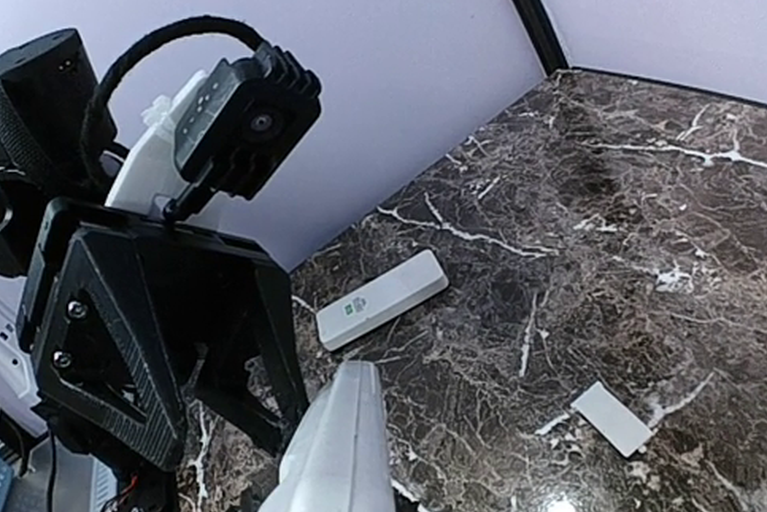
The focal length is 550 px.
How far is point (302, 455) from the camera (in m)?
0.084
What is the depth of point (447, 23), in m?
0.696
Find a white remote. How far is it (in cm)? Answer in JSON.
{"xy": [420, 279], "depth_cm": 51.7}
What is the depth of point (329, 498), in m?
0.065
